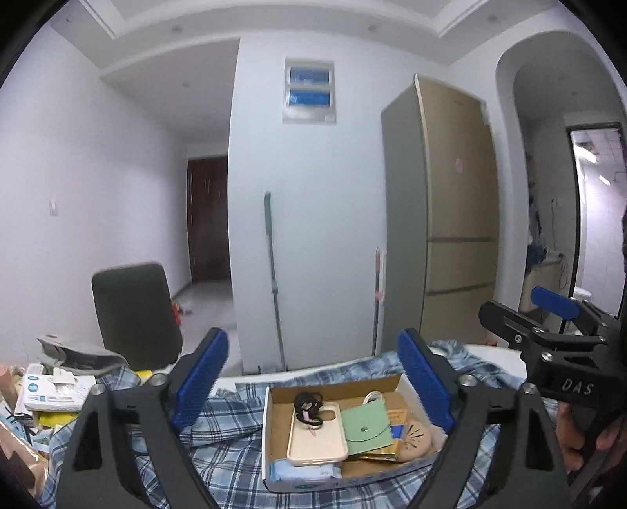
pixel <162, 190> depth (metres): 2.69
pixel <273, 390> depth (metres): 0.36
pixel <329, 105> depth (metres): 1.26
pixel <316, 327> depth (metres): 1.48
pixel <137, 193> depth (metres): 2.06
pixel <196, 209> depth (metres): 3.66
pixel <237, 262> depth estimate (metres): 1.35
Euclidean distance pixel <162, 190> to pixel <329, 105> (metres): 2.58
